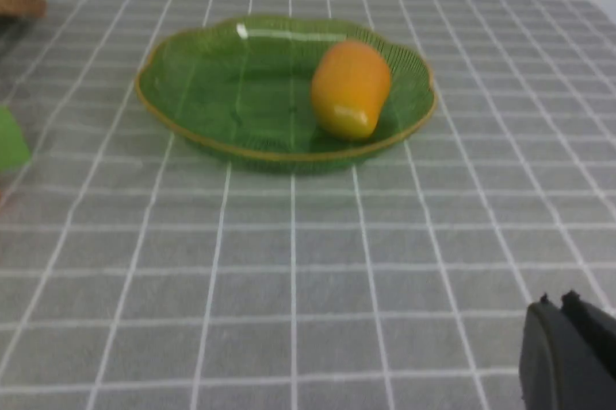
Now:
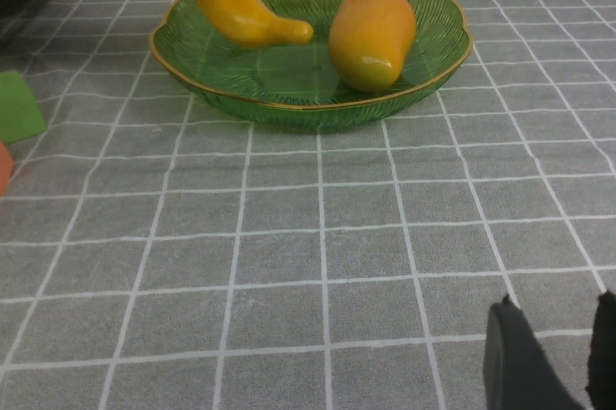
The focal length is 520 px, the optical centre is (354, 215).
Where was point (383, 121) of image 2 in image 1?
[354, 167]
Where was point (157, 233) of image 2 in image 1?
[137, 267]
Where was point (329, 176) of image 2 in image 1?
[301, 217]
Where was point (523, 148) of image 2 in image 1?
[479, 198]
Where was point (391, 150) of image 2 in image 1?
[360, 195]
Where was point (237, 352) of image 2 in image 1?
[211, 381]
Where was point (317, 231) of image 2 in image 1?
[288, 269]
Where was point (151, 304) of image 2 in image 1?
[131, 334]
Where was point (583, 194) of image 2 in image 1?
[530, 243]
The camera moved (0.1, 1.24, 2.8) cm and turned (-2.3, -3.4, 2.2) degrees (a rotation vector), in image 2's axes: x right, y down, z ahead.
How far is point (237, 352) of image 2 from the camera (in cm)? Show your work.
In image 1: (211, 381)
Lens distortion: small
With the camera's turn undone = (211, 381) rotated by (2.3, 3.4, -2.2) degrees = (251, 361)
Disparity in x = 251 - 237 = 14 px
Pixels from centre = 251 - 354 = -103 px
Depth = (focal length * move right - pixels from centre * move ahead) / disparity = (520 * 0.1 - (-103) * 2.8) / 14 = (52 - (-288.4)) / 14 = 340.4 / 14 = 24.3 cm
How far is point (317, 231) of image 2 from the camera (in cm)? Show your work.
In image 1: (288, 269)
Lens distortion: small
With the camera's turn undone = (288, 269) rotated by (2.3, 3.4, -2.2) degrees = (321, 250)
Disparity in y = 250 - 231 = 19 px
Pixels from centre = 250 - 215 = 35 px
Depth = (focal length * move down - pixels from centre * move ahead) / disparity = (520 * 1.24 - 35 * 2.8) / 19 = (644.8 - 98) / 19 = 546.8 / 19 = 28.8 cm
